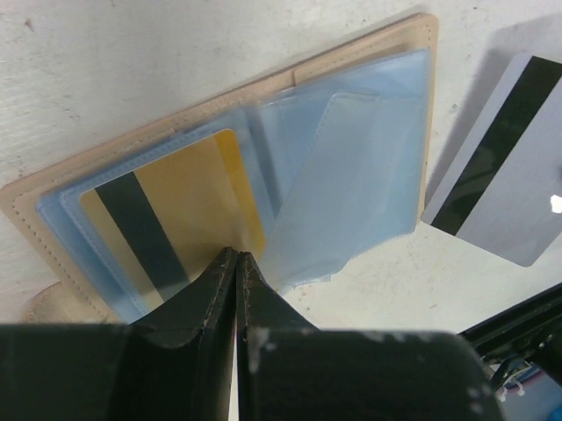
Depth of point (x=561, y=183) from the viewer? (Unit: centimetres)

17.1 centimetres

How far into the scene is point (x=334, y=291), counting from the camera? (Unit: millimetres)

213 millimetres

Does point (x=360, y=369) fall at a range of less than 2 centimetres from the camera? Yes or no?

no

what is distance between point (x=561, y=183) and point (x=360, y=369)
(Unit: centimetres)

18.1 centimetres

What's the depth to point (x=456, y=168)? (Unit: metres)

0.188 metres

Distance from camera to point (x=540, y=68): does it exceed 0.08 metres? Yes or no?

yes

